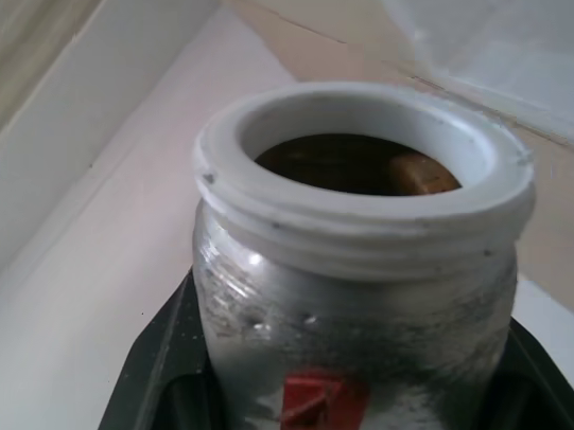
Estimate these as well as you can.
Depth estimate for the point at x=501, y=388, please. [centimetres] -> 6.2
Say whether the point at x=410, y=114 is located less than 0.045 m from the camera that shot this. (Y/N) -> N
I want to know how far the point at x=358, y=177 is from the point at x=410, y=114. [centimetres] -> 1.3
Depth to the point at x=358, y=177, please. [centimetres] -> 6.9
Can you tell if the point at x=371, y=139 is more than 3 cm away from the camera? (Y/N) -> Y
